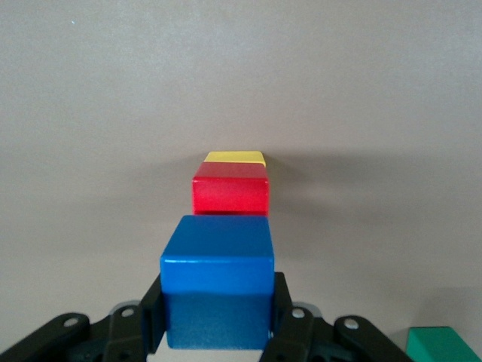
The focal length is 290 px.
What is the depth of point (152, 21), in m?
0.24
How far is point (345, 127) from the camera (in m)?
0.27
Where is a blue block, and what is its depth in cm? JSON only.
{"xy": [218, 288], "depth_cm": 12.7}
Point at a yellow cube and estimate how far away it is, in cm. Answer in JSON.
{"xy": [235, 157], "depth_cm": 24.9}
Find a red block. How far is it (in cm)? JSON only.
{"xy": [230, 188], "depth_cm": 18.1}
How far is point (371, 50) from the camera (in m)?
0.25
